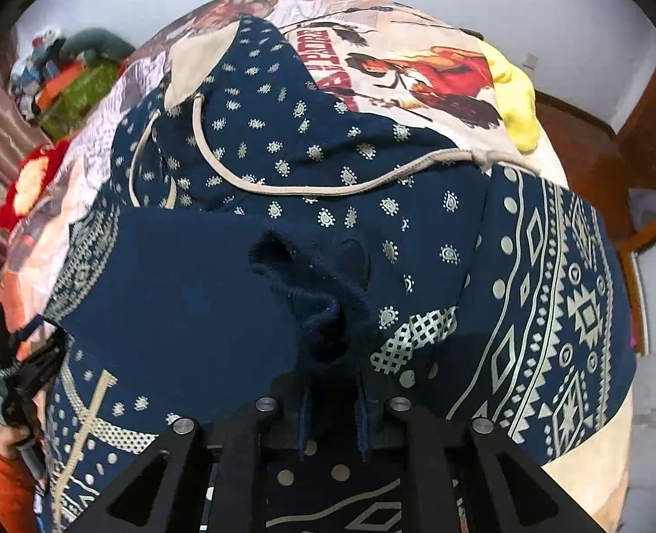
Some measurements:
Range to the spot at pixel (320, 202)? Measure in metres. ~0.161 metres
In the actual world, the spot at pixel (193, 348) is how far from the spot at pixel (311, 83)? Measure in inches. ~7.5 inches
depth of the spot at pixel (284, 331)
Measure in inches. ~5.0 inches
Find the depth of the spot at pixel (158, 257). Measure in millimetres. ~171 millimetres
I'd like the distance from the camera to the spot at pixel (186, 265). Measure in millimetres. ~160 millimetres
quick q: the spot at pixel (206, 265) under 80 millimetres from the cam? No
